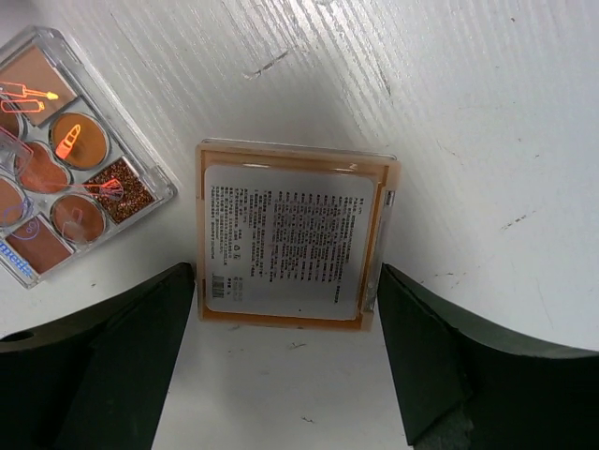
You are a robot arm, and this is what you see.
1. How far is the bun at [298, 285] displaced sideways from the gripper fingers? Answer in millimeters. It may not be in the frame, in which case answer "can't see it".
can't see it
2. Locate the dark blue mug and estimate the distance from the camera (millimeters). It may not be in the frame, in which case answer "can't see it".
can't see it
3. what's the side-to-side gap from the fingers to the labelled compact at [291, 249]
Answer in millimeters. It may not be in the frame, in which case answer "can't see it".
Close to 3 mm right.
